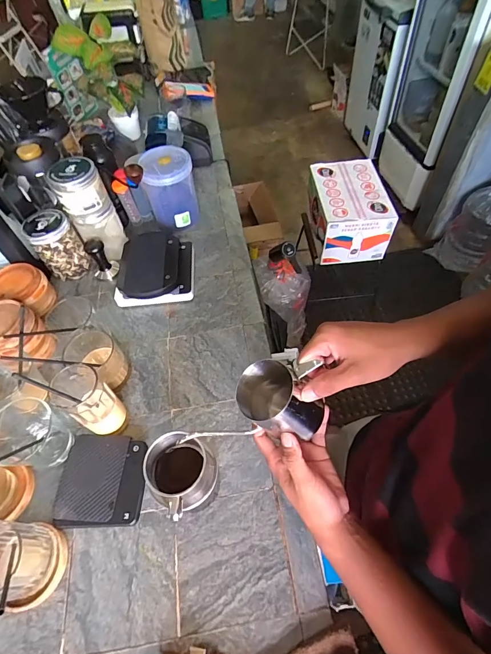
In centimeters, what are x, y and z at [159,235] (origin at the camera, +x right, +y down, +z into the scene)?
(-19.2, -20.2, 76.8)

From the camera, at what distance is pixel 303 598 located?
44.9 centimetres

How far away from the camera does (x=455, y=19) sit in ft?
5.871

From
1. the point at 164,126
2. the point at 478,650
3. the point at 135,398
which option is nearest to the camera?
the point at 478,650

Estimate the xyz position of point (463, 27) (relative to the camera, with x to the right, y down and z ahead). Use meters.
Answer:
(1.116, -1.533, 1.768)

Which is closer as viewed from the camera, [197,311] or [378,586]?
[378,586]

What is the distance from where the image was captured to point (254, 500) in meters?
0.513

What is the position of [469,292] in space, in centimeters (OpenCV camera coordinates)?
(108.2, -16.7, 167.6)

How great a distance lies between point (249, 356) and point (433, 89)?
2344 millimetres

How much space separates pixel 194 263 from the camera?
810mm

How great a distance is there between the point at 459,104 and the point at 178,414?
2.275 meters

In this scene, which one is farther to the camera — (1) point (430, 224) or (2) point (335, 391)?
(1) point (430, 224)

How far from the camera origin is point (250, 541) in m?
0.486

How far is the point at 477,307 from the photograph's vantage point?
38.3cm

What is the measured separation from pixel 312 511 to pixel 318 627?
0.182m

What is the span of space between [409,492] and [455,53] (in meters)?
2.404

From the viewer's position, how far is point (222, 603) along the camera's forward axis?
451 millimetres

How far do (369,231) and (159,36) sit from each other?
109.6 centimetres

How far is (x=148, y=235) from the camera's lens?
767mm

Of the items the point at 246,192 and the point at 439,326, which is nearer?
the point at 439,326

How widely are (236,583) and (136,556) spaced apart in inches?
5.63

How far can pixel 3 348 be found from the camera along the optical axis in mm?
586

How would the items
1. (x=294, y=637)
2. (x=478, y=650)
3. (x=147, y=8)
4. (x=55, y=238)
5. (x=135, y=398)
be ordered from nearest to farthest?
(x=478, y=650) → (x=294, y=637) → (x=135, y=398) → (x=55, y=238) → (x=147, y=8)
